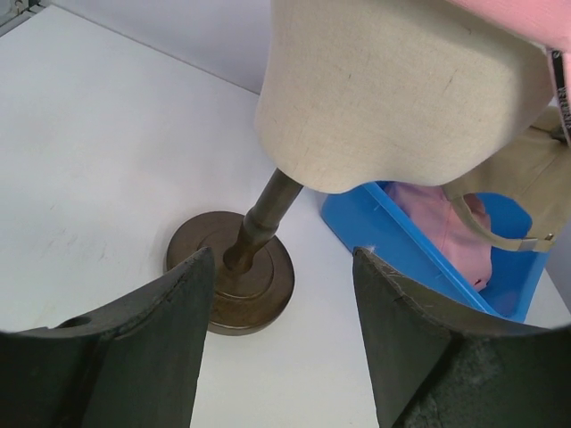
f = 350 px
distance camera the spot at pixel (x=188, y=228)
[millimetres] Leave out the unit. 405
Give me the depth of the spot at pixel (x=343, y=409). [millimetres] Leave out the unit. 371
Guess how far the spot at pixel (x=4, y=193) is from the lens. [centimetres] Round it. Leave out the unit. 36
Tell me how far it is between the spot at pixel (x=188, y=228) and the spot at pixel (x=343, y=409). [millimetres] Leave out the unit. 264
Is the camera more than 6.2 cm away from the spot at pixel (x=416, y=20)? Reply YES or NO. YES
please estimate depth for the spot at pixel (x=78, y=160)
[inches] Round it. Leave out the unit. 17
